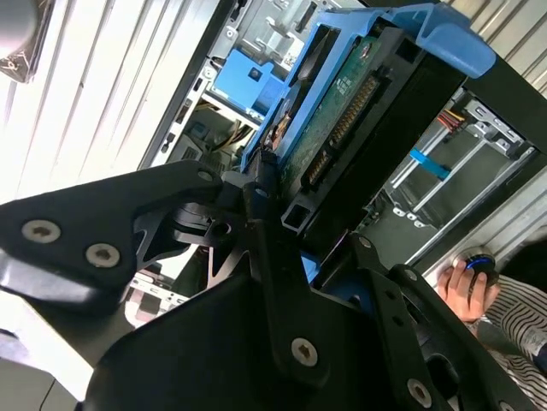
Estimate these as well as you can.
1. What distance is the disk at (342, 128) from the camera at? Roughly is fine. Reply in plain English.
The camera is 11 centimeters from the disk at (342, 128).
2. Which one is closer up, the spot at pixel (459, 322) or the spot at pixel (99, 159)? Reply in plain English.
The spot at pixel (459, 322) is closer to the camera.
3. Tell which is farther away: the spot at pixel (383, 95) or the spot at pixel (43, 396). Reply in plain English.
Looks like the spot at pixel (43, 396).
